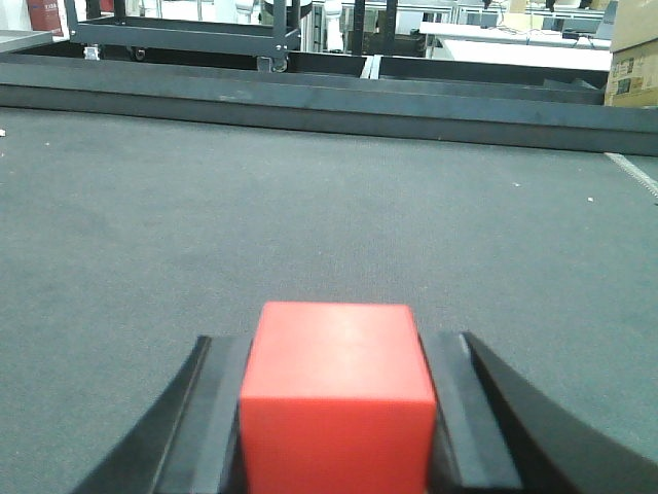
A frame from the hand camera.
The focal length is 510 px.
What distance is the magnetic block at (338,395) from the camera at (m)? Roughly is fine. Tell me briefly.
Close to 0.09 m.
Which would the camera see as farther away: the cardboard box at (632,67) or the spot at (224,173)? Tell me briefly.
Probably the cardboard box at (632,67).
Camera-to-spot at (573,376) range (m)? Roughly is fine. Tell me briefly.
0.40 m, roughly.
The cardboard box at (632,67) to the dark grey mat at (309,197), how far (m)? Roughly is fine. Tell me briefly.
Around 0.67 m.
